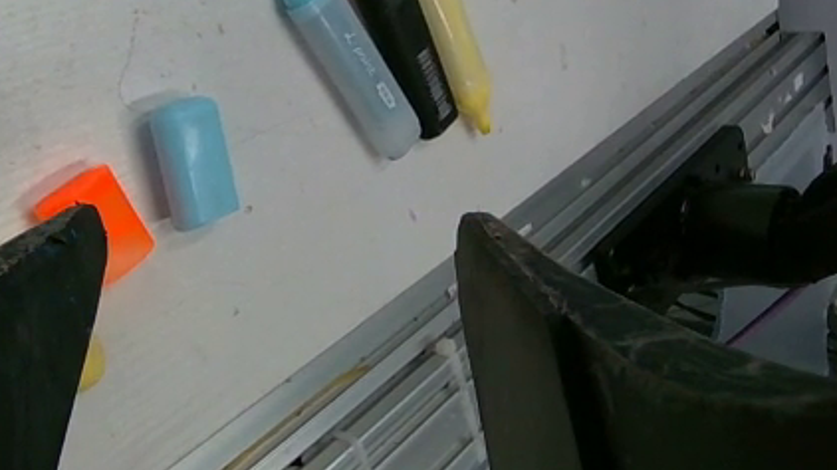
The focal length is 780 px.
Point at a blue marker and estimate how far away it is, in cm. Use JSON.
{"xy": [326, 18], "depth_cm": 29.2}
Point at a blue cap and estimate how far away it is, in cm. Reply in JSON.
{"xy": [189, 137], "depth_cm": 25.0}
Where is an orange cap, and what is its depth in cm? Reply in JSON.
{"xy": [96, 187], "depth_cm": 23.5}
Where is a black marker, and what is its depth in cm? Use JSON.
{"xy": [387, 2], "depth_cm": 31.1}
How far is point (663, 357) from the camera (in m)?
0.077
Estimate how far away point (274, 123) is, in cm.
29.4
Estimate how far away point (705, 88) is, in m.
0.538
